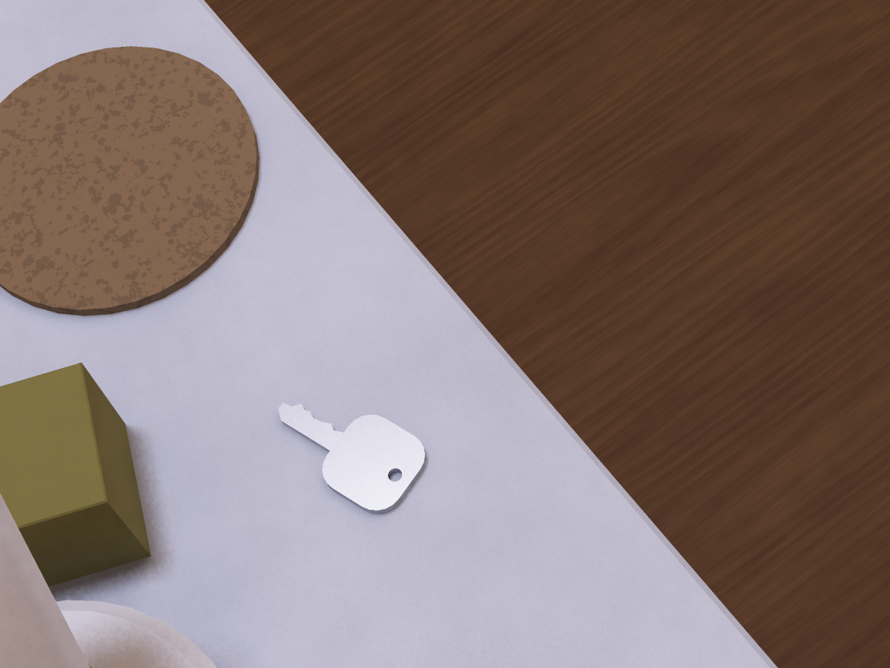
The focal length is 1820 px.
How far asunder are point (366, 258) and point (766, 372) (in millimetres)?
977

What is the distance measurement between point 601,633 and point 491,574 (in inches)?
1.34

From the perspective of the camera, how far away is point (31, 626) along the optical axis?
0.325 m

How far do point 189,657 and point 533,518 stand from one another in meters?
0.102

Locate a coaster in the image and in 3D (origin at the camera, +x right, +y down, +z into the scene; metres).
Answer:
(120, 179), at (-0.100, -0.048, 0.561)

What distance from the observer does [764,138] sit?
1573 millimetres

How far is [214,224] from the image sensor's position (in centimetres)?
54.9

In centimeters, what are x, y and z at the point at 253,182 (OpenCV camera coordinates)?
(-5.8, -4.6, 55.4)

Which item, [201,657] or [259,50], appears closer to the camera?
[201,657]

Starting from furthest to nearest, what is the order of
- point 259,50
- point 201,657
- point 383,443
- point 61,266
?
point 259,50
point 61,266
point 383,443
point 201,657

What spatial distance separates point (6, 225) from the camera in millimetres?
559

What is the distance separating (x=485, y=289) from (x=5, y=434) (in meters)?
1.072

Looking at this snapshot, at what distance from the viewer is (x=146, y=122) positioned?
0.569m

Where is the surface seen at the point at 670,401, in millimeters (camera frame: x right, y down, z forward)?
(183, 55, 1474)

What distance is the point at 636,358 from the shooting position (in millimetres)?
1495

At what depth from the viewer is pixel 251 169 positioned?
0.556 m

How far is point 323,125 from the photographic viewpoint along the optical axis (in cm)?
163.9
